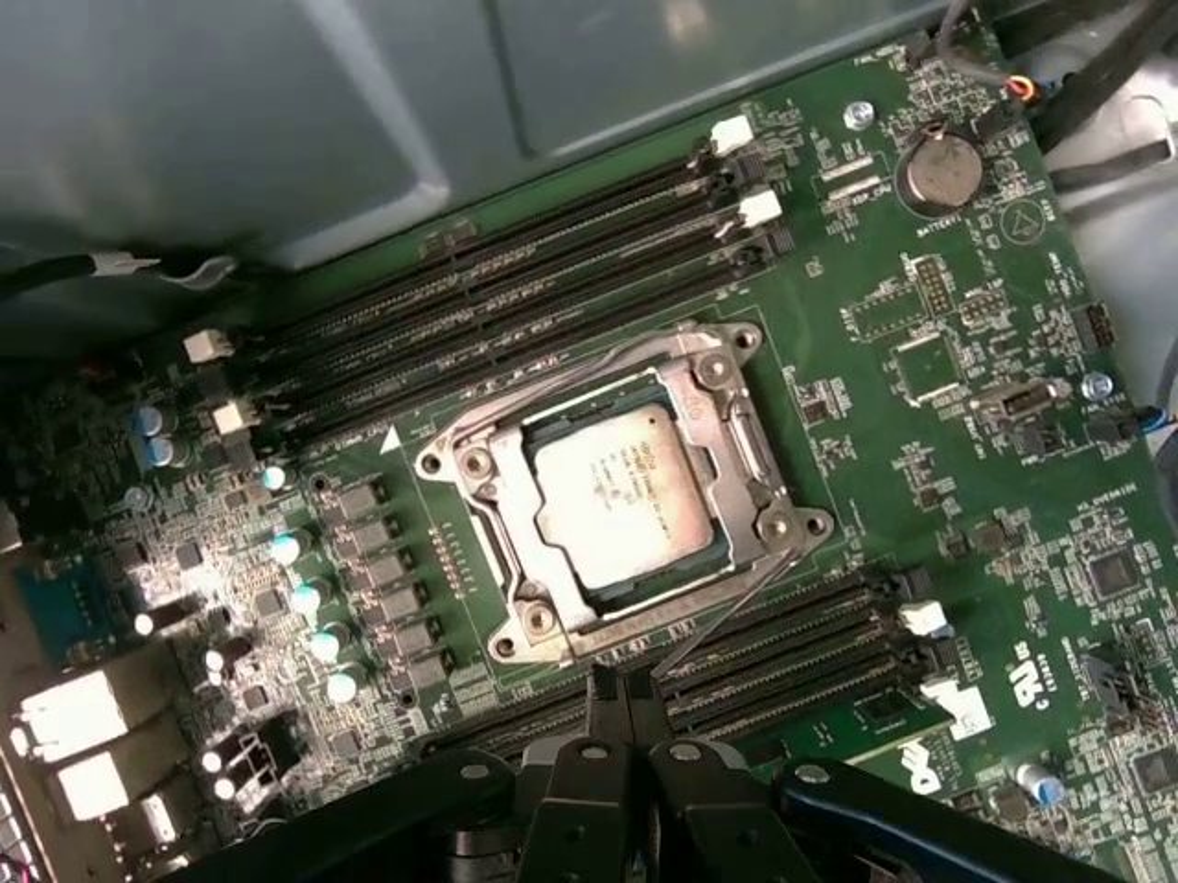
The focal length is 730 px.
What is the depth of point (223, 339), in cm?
19.3
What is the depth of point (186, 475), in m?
0.210
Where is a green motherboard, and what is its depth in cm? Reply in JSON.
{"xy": [956, 462], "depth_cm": 20.7}
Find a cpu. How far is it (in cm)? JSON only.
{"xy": [621, 501], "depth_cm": 20.0}
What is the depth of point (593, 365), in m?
0.204
